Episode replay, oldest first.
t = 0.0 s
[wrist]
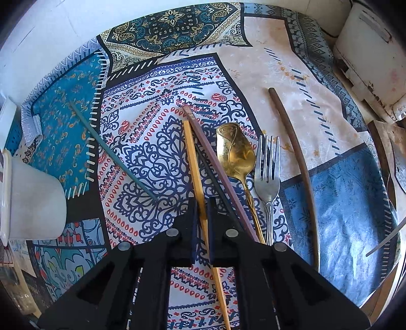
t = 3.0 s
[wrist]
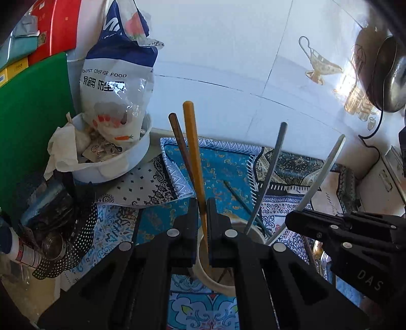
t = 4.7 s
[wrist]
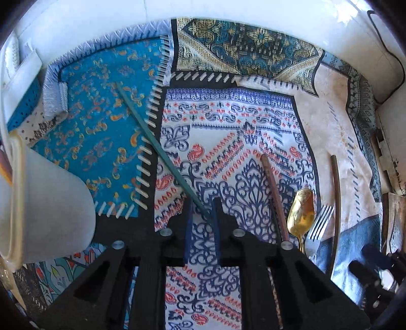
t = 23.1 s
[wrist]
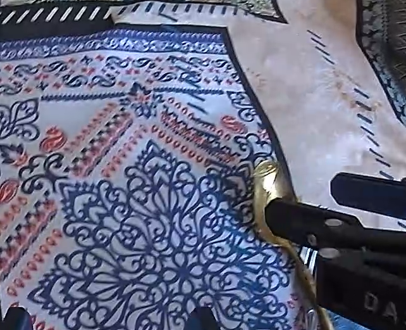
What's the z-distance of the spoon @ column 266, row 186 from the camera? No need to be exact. 217 millimeters
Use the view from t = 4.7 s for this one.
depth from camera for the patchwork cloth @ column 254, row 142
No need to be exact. 149 millimeters
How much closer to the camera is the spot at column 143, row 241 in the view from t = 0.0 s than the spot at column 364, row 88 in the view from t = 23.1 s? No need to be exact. 208 millimeters
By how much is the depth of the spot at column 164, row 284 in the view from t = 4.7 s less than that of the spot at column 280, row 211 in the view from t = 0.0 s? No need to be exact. 72 millimeters
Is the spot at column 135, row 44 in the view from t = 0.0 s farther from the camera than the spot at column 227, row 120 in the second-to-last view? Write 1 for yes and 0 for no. 1
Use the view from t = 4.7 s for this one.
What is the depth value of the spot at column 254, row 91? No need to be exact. 173 millimeters
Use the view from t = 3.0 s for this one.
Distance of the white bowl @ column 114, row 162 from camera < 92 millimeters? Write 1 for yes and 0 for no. 0
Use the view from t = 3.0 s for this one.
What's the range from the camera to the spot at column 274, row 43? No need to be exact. 191 millimeters
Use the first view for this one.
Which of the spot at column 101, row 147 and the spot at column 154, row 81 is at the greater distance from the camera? the spot at column 154, row 81
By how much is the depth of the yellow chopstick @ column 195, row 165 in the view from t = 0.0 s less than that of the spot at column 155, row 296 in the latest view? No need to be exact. 44 millimeters
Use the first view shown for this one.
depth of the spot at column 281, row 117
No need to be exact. 147 millimeters
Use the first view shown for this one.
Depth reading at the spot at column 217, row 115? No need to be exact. 149 millimeters
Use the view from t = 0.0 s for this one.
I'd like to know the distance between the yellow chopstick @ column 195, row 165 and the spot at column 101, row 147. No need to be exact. 106 millimeters
